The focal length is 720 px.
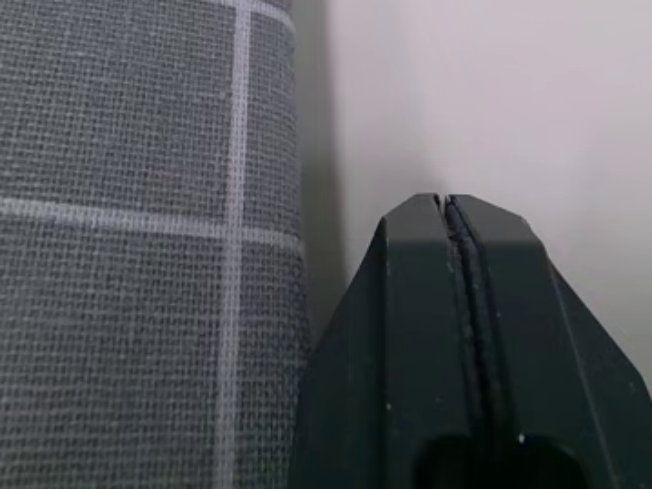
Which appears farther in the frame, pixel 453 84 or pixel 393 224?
pixel 453 84

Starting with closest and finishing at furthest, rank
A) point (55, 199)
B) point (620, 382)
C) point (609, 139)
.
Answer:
1. point (620, 382)
2. point (55, 199)
3. point (609, 139)

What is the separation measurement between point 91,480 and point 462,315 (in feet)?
0.131

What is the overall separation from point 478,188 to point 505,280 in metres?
0.044

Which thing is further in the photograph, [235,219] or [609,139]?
[609,139]

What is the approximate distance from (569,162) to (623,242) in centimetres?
1.6

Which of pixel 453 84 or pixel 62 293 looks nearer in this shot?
pixel 62 293

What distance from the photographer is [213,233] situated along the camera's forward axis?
0.086 metres

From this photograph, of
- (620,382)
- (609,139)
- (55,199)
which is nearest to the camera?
(620,382)

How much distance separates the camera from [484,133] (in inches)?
4.51

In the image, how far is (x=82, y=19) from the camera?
9.5cm

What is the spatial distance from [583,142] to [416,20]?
36 millimetres

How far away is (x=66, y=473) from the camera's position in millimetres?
74

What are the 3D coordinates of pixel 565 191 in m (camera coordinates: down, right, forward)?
(-0.008, 0.038, 0.112)

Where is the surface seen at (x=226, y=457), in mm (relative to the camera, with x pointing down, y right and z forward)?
(22, -10, 77)

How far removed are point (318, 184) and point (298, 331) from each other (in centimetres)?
3.0

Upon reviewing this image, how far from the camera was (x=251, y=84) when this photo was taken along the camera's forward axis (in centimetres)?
9.7

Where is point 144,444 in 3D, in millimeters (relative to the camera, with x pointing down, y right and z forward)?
(20, -18, 76)

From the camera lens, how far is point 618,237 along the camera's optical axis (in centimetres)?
10.9

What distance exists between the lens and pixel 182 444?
0.077 metres

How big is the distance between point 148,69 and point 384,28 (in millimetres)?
46

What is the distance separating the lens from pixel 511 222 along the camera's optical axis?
0.083 m

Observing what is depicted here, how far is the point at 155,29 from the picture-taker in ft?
0.318
